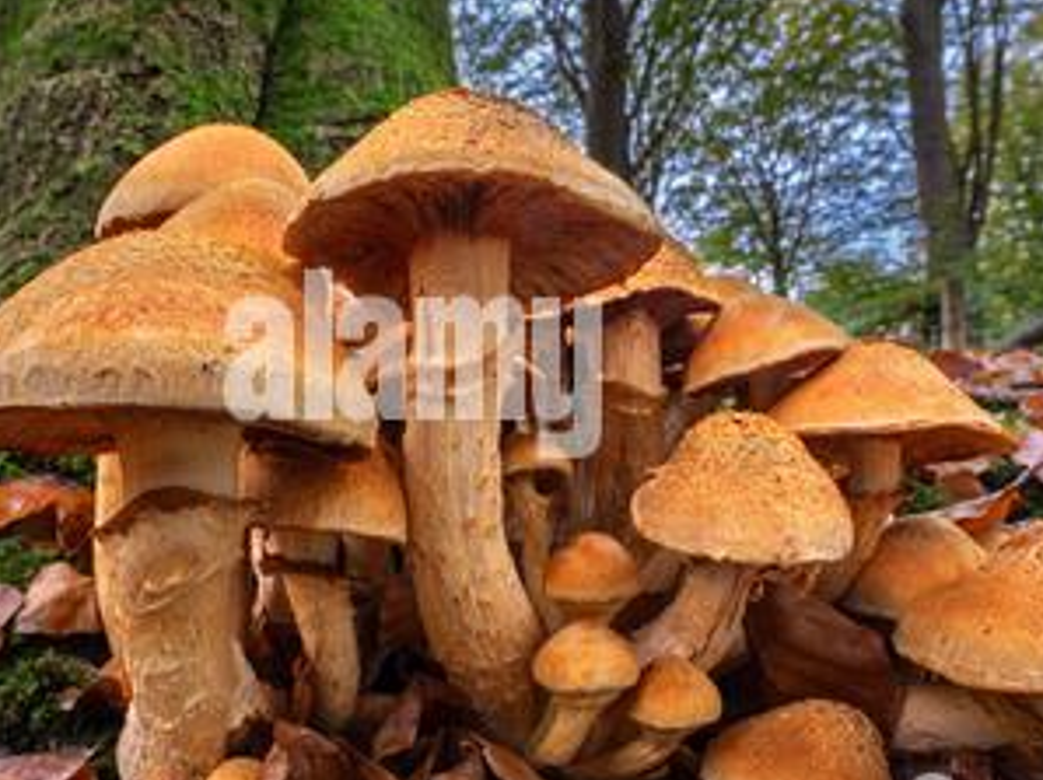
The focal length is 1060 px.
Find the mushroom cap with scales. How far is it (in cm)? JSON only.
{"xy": [127, 348], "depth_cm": 20.3}
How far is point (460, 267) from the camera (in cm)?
27.0
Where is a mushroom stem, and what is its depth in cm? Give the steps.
Pixel: (467, 498)
Opposite edges: (439, 232), (491, 725)
Span in the image = √((491 - 439)² + (725 - 232)²) = 496 px
Actual span ≈ 12.7 cm
Depth = focal length × actual span / span in the image = 1060 × 12.7 / 496 = 27.1 cm
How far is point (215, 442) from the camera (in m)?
0.239
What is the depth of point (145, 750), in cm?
25.6
